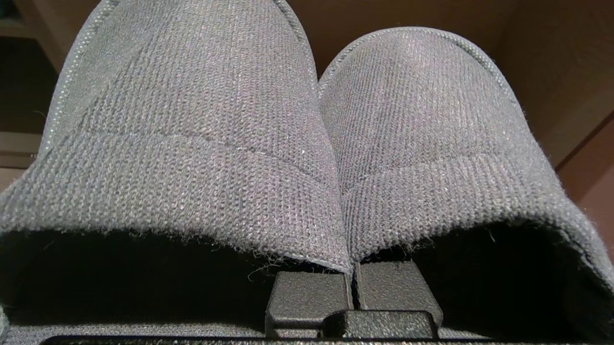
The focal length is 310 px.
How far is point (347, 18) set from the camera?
41.51 inches

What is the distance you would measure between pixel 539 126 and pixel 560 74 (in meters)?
0.145

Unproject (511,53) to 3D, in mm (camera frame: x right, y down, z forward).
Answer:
(674, -393, 1010)

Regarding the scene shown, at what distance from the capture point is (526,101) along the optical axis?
93.0cm

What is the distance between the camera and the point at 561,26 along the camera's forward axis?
32.30 inches

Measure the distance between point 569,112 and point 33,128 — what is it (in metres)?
1.474

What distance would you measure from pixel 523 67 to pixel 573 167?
14.36 inches

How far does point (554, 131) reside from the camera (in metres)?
0.826

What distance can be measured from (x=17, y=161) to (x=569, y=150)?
4.927ft

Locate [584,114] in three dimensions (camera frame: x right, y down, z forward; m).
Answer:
(0.672, -0.141, 0.738)

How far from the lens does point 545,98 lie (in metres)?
0.860

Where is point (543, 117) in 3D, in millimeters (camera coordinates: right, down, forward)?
(668, -156, 865)

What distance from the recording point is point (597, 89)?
710 mm

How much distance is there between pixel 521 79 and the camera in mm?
963

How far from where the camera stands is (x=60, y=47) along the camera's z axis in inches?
23.51

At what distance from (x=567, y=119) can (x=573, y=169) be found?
13.1 cm

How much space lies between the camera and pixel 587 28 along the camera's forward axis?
74.5 centimetres
